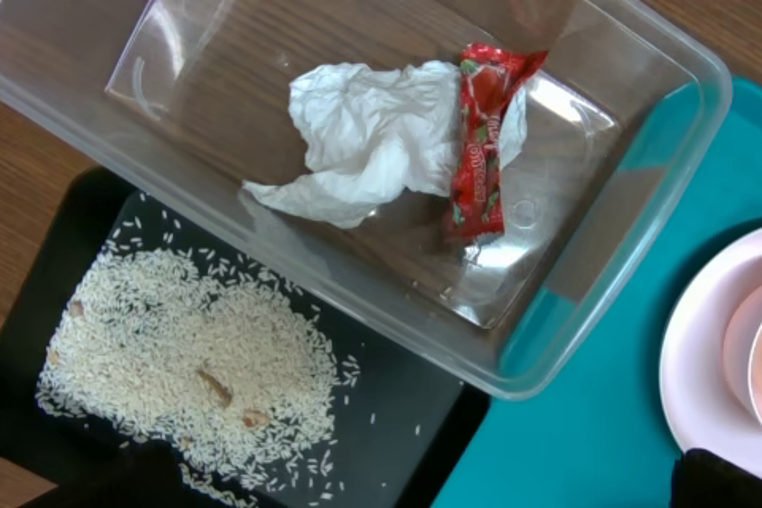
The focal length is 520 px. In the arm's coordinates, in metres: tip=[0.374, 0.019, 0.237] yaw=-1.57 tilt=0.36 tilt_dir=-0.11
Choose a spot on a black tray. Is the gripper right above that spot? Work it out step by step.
Black tray: at (407, 391)
Where the gripper would land: (414, 324)
Offset right in the image: about -0.004 m
Offset up in the image: about -0.060 m
Image right, in the arm's axes = (cos(yaw), sin(yaw)) = (cos(-1.57), sin(-1.57)) = (0.001, -1.000)
Image up, in the arm's axes = (-sin(yaw), cos(yaw)) = (1.000, 0.001)
Move = offset right * image right + offset up * image up = -0.004 * (0.001, -1.000) + (-0.060) * (1.000, 0.001) = (-0.060, 0.004) m
New position = tip + move = (0.374, 0.019) + (-0.060, 0.004) = (0.314, 0.023) m
Distance to move = sqrt((-0.060)^2 + 0.004^2) = 0.060 m
Lined up (within 0.02 m)? 0.060 >= 0.02, so no
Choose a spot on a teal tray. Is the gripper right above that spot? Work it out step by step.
Teal tray: at (556, 491)
Where the gripper would land: (414, 324)
Offset right in the image: about 0.099 m
Offset up in the image: about -0.131 m
Image right, in the arm's axes = (cos(yaw), sin(yaw)) = (cos(-1.57), sin(-1.57)) = (0.001, -1.000)
Image up, in the arm's axes = (-sin(yaw), cos(yaw)) = (1.000, 0.001)
Move = offset right * image right + offset up * image up = 0.099 * (0.001, -1.000) + (-0.131) * (1.000, 0.001) = (-0.131, -0.099) m
New position = tip + move = (0.374, 0.019) + (-0.131, -0.099) = (0.243, -0.080) m
Distance to move = sqrt((-0.131)^2 + (-0.099)^2) = 0.164 m
Lined up (within 0.02 m)? 0.164 >= 0.02, so no
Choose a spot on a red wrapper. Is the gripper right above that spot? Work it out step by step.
Red wrapper: at (496, 69)
Where the gripper would land: (414, 324)
Offset right in the image: about 0.047 m
Offset up in the image: about 0.140 m
Image right, in the arm's axes = (cos(yaw), sin(yaw)) = (cos(-1.57), sin(-1.57)) = (0.001, -1.000)
Image up, in the arm's axes = (-sin(yaw), cos(yaw)) = (1.000, 0.001)
Move = offset right * image right + offset up * image up = 0.047 * (0.001, -1.000) + 0.140 * (1.000, 0.001) = (0.140, -0.047) m
New position = tip + move = (0.374, 0.019) + (0.140, -0.047) = (0.514, -0.028) m
Distance to move = sqrt(0.140^2 + (-0.047)^2) = 0.148 m
Lined up (within 0.02 m)? 0.148 >= 0.02, so no
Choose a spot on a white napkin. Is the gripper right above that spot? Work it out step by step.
White napkin: at (375, 118)
Where the gripper would land: (414, 324)
Offset right in the image: about -0.021 m
Offset up in the image: about 0.107 m
Image right, in the arm's axes = (cos(yaw), sin(yaw)) = (cos(-1.57), sin(-1.57)) = (0.001, -1.000)
Image up, in the arm's axes = (-sin(yaw), cos(yaw)) = (1.000, 0.001)
Move = offset right * image right + offset up * image up = -0.021 * (0.001, -1.000) + 0.107 * (1.000, 0.001) = (0.107, 0.021) m
New position = tip + move = (0.374, 0.019) + (0.107, 0.021) = (0.481, 0.040) m
Distance to move = sqrt(0.107^2 + 0.021^2) = 0.109 m
Lined up (within 0.02 m)? 0.109 >= 0.02, so no
